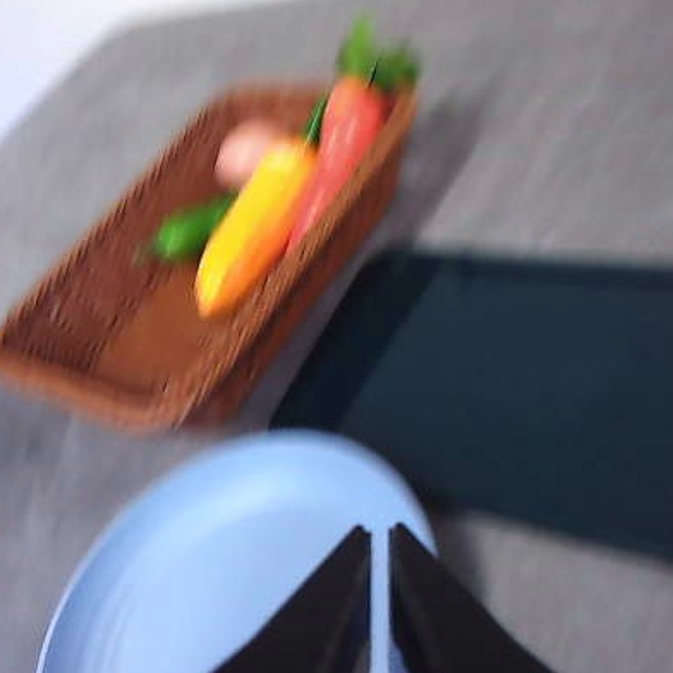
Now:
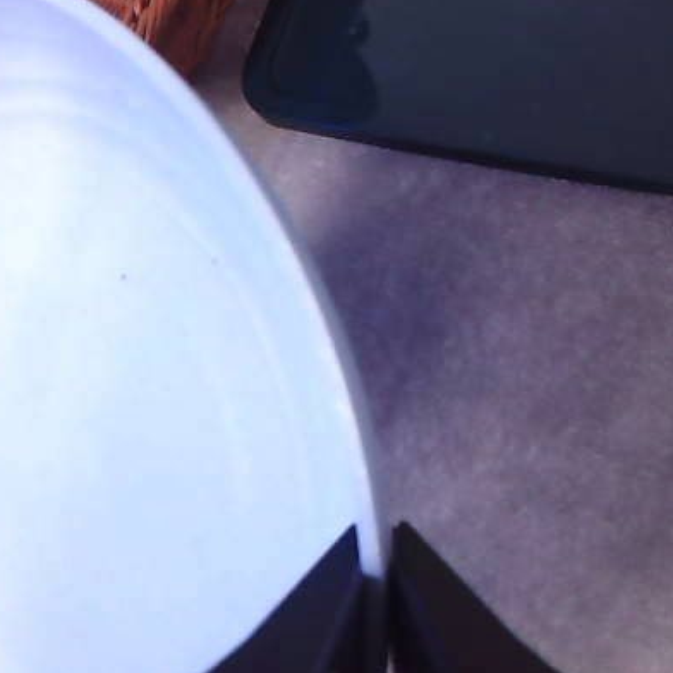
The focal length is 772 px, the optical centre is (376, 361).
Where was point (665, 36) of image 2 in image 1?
[603, 428]
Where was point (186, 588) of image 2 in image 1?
out of view
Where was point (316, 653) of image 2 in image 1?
on the gripper
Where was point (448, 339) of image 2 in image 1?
hidden
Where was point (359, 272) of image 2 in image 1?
hidden
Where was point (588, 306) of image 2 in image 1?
[547, 639]
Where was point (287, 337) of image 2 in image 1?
hidden
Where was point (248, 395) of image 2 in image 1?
out of view
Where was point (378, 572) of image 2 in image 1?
on the gripper
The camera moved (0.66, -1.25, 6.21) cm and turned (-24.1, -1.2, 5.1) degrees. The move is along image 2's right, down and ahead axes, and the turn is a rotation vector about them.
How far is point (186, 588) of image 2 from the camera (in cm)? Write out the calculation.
Same point in image 1: out of view, so can't triangulate
Depth by eye ≈ 15.2 cm
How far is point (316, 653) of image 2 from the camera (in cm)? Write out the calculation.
Same point in image 1: it moves with the camera, so can't triangulate
Depth by eye ≈ 8.1 cm
